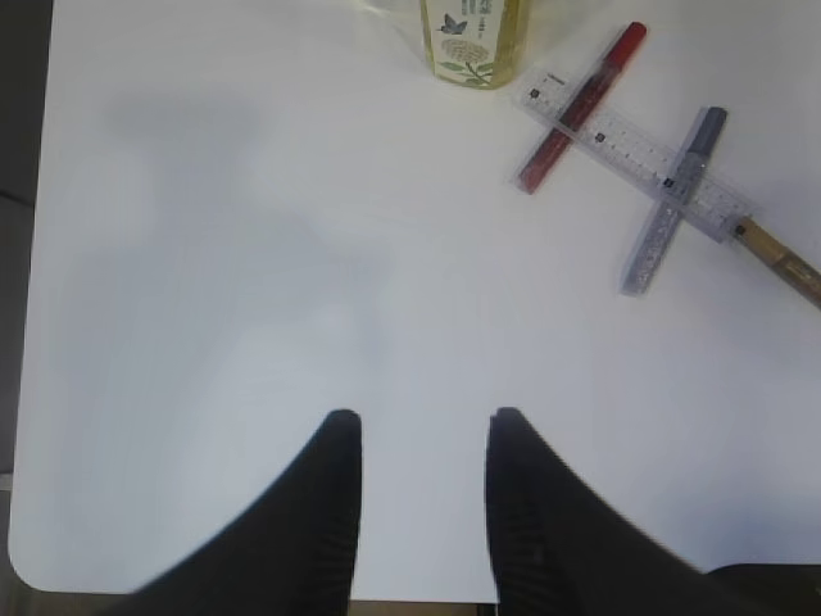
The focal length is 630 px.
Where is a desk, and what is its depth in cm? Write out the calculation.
Pixel: (232, 322)
Opposite edges: (28, 301), (806, 301)
Size in the image = 806 − 28 = 778 px
True size ≈ 49.6 cm
Depth = focal length × true size ÷ size in the image = 630 × 49.6 ÷ 778 = 40.2 cm
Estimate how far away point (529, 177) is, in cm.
40.0
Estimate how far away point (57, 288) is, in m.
0.42
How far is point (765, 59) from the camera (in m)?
0.41
